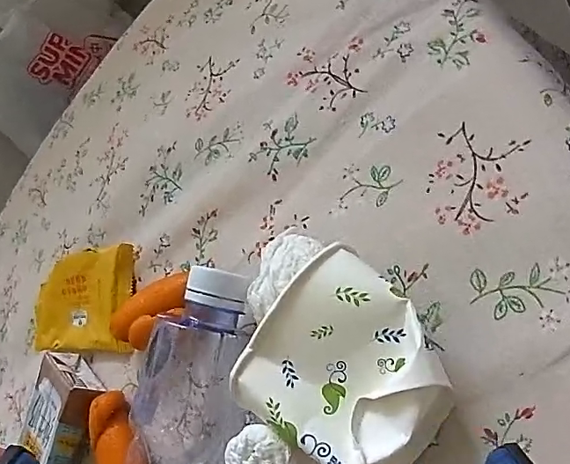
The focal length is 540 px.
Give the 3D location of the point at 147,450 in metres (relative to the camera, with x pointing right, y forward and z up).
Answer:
(-0.070, 0.255, -0.110)

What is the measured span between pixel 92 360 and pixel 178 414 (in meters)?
0.17

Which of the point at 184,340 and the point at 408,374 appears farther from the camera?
the point at 184,340

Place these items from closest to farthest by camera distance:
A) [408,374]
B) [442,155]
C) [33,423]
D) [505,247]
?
[408,374]
[505,247]
[442,155]
[33,423]

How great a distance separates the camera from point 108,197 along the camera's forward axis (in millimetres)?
429

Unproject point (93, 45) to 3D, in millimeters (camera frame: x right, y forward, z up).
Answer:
(-322, 857, 328)

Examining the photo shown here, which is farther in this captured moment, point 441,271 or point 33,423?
point 33,423

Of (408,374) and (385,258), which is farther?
(385,258)

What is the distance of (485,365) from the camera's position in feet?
0.69

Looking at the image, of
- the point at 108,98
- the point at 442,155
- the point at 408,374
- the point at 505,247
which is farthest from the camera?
the point at 108,98

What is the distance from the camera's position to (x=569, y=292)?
0.20m

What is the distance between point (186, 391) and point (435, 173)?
16.0 cm

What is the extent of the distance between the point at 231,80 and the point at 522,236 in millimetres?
231

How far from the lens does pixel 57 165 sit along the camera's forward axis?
1.703 ft

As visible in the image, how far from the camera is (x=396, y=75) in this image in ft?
0.93

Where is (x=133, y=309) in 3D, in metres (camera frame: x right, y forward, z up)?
(-0.093, 0.323, -0.046)

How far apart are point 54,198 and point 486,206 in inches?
16.36

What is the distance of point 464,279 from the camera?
228 mm

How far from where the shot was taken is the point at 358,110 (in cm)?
29.3

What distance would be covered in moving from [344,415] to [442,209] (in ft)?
0.34

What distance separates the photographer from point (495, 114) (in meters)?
0.24

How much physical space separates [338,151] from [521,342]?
14.3 cm

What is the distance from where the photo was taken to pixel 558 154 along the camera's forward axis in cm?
21.6
